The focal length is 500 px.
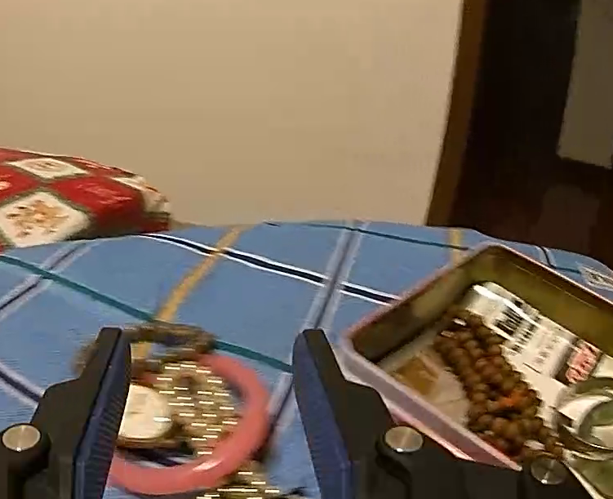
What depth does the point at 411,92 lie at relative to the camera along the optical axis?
1222mm

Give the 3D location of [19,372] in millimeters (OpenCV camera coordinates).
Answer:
(-133, 62, 206)

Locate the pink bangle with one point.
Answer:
[204,427]

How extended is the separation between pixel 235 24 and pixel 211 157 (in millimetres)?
374

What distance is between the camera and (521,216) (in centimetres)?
228.9

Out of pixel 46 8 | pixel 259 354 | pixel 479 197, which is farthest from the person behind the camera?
pixel 479 197

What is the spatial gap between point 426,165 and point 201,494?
1.235 metres

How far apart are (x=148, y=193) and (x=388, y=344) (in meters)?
0.371

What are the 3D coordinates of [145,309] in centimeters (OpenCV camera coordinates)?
(-8.7, 3.4, 26.4)

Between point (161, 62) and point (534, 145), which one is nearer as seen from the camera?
point (161, 62)

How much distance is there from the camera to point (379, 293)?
12.31 inches

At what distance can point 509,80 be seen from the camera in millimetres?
2580

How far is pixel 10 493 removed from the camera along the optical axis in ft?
0.193

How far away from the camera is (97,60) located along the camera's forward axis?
48.92 inches

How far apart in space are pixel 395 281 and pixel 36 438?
27.5 cm

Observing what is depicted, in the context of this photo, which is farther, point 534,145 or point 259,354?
point 534,145

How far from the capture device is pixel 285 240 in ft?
1.146

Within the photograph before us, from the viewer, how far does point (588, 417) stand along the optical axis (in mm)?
218
